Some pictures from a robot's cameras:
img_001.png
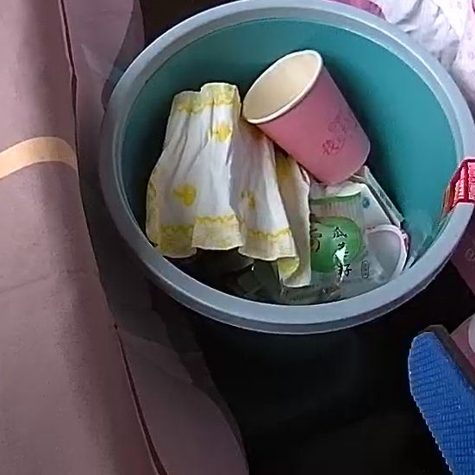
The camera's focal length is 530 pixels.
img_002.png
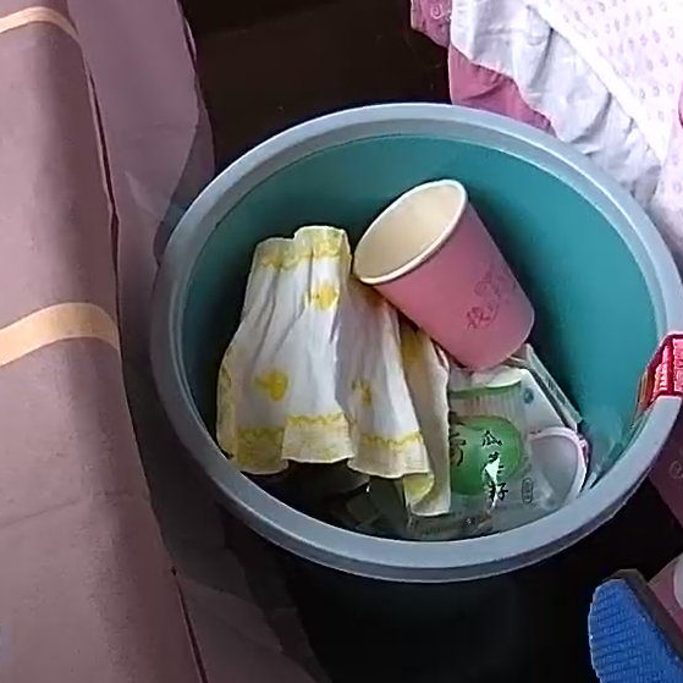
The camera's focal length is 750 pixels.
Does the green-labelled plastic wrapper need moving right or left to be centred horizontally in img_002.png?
Left
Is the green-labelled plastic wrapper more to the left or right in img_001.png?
Right
